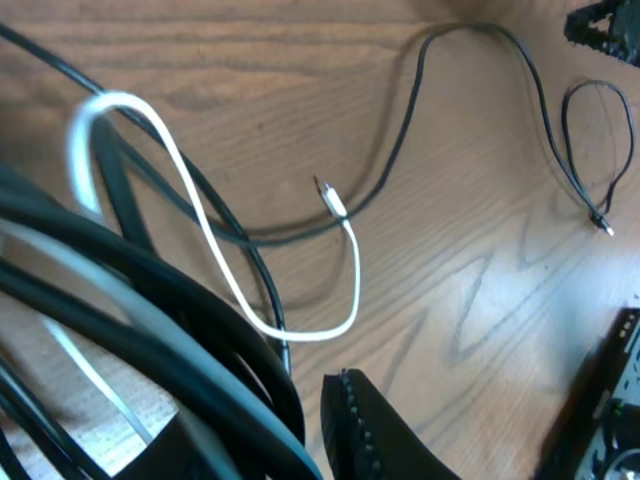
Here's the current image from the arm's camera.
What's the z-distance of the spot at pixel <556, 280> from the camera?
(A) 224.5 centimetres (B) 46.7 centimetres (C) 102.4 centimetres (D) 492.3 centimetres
B
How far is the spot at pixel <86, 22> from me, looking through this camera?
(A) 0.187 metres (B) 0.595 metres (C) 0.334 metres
A
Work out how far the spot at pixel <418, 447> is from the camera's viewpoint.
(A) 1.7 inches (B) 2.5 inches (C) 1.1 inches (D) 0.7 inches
B
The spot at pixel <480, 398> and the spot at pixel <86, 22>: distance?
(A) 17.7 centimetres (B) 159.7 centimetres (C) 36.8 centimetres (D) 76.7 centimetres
C
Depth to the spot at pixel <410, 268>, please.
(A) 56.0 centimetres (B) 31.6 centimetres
B
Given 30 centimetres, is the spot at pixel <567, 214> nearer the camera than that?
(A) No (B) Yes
A
